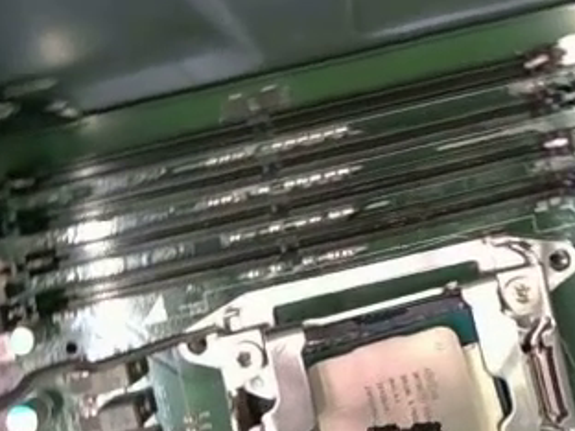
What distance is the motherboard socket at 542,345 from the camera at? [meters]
0.178 metres
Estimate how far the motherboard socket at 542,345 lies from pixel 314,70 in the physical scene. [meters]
0.089 metres
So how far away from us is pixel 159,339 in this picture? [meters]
0.193 metres
